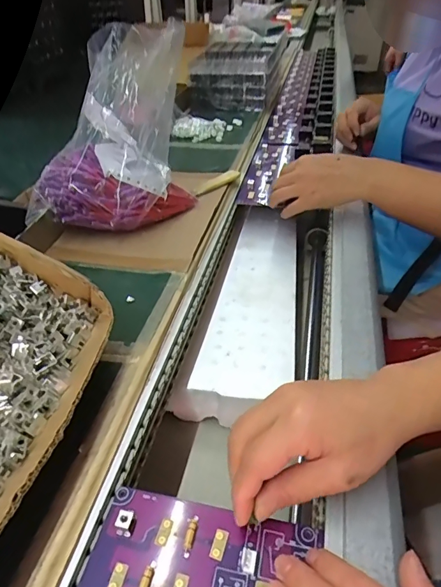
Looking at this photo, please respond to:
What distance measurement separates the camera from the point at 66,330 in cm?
36.3

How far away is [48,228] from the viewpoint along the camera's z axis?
536 millimetres

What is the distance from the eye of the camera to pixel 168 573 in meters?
0.257

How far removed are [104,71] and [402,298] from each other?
2.005 ft

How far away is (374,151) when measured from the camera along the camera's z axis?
2.730 feet

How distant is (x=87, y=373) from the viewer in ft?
1.022

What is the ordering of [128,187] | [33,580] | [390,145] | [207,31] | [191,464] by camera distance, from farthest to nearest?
1. [207,31]
2. [390,145]
3. [128,187]
4. [191,464]
5. [33,580]

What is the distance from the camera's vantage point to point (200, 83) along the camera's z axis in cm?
106.3

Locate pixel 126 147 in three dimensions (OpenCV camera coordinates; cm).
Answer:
(-12.6, -19.5, 55.7)

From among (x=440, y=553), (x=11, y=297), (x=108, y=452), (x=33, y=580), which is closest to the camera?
(x=33, y=580)

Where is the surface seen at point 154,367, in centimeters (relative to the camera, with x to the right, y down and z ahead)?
(-6.1, 6.8, 38.5)

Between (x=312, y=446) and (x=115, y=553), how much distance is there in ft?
0.476

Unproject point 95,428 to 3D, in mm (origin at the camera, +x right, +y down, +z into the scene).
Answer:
(-97, 105, 324)

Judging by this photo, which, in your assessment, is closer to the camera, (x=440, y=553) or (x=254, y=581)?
(x=254, y=581)

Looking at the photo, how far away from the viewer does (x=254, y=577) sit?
0.254m

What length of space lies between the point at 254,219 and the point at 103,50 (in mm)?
330

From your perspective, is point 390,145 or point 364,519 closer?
point 364,519

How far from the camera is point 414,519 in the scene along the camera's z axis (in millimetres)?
1043

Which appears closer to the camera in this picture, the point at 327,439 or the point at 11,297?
the point at 327,439

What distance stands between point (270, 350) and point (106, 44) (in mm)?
470

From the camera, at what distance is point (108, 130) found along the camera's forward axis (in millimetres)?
546

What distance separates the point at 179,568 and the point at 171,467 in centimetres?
19.0

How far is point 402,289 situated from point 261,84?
0.637m
